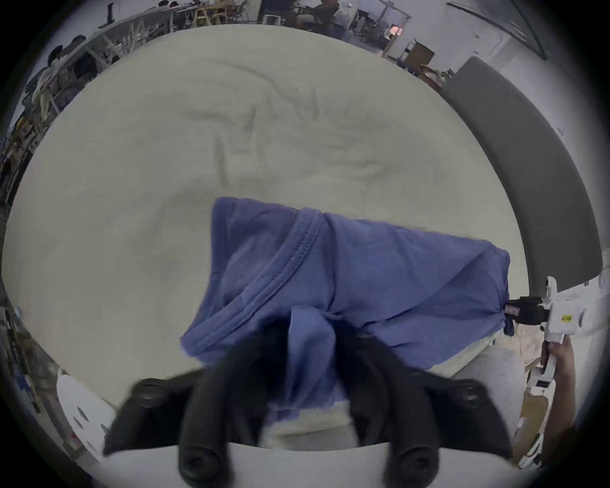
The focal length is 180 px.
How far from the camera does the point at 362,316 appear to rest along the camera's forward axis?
153 millimetres

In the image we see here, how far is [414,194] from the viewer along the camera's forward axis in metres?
0.215

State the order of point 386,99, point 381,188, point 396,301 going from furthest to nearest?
point 386,99 → point 381,188 → point 396,301

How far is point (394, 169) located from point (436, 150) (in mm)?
187

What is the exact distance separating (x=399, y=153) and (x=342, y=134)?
0.095 m

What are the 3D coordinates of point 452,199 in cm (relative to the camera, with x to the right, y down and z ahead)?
(26.0, -7.9, 24.5)

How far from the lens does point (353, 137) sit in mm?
217

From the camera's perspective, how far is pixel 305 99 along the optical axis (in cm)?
21.5

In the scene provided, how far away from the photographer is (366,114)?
0.244 meters

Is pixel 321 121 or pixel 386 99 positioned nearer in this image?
pixel 321 121

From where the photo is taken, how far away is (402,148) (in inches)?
9.43

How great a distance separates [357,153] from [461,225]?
21.9 cm

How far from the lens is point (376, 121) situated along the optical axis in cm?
24.6

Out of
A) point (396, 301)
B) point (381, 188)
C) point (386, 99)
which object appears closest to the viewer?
point (396, 301)

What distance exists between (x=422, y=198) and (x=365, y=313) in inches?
7.13

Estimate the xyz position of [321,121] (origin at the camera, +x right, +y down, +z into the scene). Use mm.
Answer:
(22, -174, 217)

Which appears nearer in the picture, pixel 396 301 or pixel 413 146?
pixel 396 301

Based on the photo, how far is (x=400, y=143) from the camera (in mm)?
243

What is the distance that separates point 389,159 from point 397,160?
0.062 feet

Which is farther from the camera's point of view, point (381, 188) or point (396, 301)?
point (381, 188)

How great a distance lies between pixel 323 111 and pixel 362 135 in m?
0.068

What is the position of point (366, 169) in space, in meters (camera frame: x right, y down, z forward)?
(0.077, -0.095, 0.207)

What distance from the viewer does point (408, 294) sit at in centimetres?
15.4
